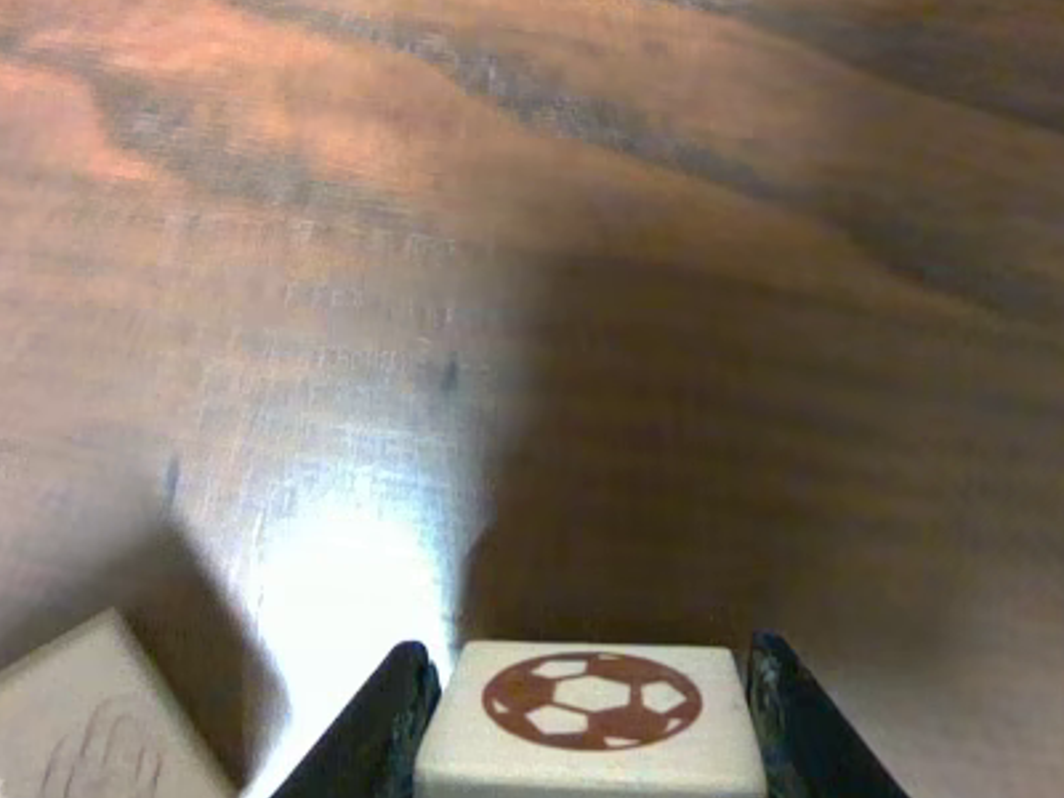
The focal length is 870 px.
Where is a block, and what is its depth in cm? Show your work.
Position in the image: (591, 778)
Endpoints: (418, 762), (759, 762)
Apparent span = 759 - 418 = 341 px
True span ≈ 2.8 cm
Depth = focal length * true span / apparent span = 870 * 2.8 / 341 = 7.1 cm
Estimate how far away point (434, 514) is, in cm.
10.6
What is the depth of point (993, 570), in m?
0.10
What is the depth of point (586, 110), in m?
0.10
